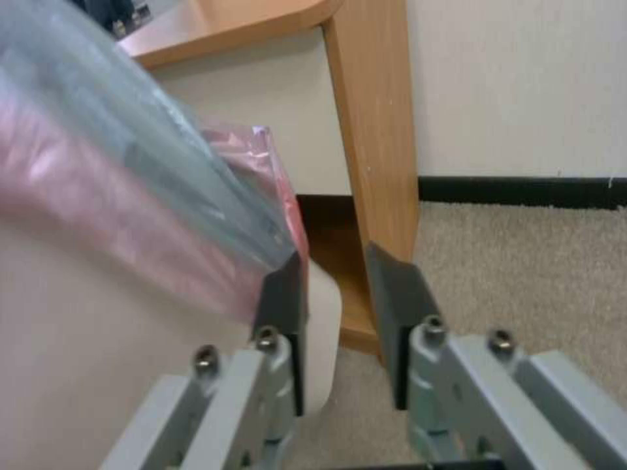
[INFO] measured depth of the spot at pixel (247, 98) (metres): 0.383
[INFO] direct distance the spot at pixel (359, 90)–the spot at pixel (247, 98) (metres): 0.134
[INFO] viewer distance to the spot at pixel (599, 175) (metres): 0.643
